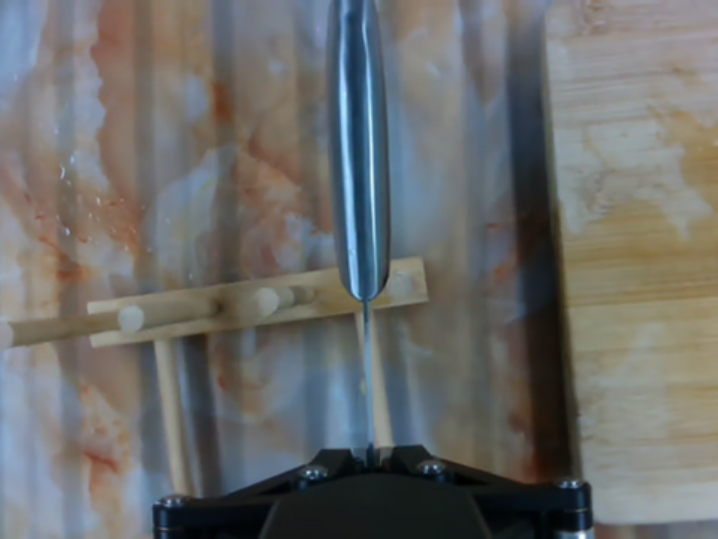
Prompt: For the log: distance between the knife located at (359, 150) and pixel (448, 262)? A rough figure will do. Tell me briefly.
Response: Going straight from the knife located at (359, 150) to pixel (448, 262) covers 169 mm.

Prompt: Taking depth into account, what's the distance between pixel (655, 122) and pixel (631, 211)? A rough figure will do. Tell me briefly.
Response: A straight line from pixel (655, 122) to pixel (631, 211) would be 41 mm long.

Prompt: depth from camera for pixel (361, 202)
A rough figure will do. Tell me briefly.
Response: The depth of pixel (361, 202) is 162 mm.

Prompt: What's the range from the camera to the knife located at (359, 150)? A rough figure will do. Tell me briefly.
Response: The knife located at (359, 150) lies at roughly 161 mm from the camera.

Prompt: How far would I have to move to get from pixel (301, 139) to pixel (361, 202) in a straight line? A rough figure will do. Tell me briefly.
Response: distance from pixel (301, 139) to pixel (361, 202) is roughly 177 mm

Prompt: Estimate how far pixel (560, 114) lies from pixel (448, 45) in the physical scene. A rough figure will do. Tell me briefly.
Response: The actual distance between pixel (448, 45) and pixel (560, 114) is close to 65 mm.

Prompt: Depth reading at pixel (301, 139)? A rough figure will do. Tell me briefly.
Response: Measured from the camera, pixel (301, 139) is 331 mm away.

